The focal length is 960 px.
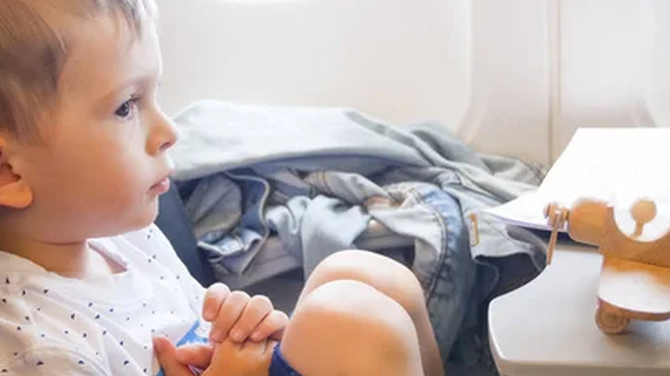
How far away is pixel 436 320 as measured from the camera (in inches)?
44.7

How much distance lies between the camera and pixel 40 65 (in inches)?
29.6

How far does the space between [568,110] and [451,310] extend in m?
0.38

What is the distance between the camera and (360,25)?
1419 millimetres

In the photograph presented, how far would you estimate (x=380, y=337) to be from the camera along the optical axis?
31.1 inches

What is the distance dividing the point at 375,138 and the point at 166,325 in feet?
1.61

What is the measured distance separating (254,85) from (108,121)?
2.30 ft

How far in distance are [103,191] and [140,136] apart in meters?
0.06

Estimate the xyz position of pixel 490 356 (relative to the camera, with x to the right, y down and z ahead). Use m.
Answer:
(0.20, 0.22, 1.25)

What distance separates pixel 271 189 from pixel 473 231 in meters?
0.36

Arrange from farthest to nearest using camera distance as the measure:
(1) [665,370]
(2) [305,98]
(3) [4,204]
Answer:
(2) [305,98] → (3) [4,204] → (1) [665,370]

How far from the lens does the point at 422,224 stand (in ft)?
3.81

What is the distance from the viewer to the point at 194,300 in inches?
38.8

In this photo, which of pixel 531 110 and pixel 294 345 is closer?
pixel 294 345

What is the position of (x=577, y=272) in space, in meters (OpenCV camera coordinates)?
(0.21, 0.07, 0.81)

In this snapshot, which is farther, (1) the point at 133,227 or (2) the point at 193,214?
(2) the point at 193,214

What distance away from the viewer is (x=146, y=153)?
832mm

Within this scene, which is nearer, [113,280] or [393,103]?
[113,280]

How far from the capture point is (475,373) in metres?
1.32

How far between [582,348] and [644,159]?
39cm

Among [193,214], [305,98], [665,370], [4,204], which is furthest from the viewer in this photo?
[305,98]

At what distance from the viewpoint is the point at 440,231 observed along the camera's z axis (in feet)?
3.77

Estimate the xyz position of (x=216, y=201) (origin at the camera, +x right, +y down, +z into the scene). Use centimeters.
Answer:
(-16, 2, 126)
